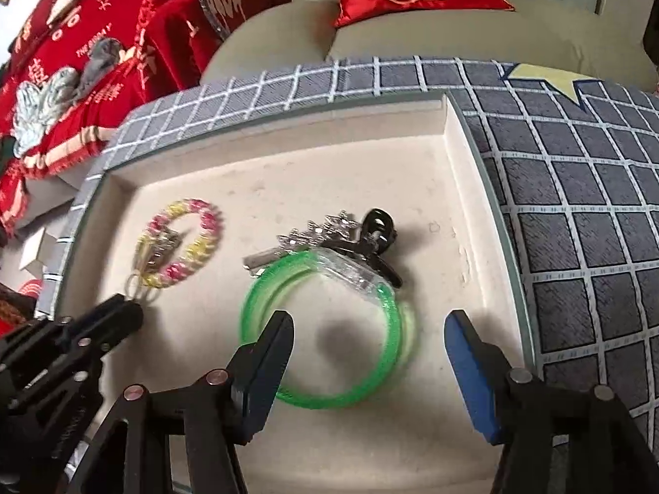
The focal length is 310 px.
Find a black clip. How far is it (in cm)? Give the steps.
Pixel: (376, 229)
Edges: (362, 261), (388, 214)
Size in pixels = √((388 − 362)² + (261 − 214)²) = 54 px
Actual size ≈ 2.6 cm
Distance = focal length × actual size ÷ size in pixels = 310 × 2.6 ÷ 54 = 14.9 cm
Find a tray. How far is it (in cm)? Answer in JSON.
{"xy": [399, 455], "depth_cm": 11.0}
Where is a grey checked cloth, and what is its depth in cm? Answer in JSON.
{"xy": [566, 165], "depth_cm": 17.5}
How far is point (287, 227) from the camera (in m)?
0.171
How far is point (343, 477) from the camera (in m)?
0.106
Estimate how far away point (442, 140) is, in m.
0.190
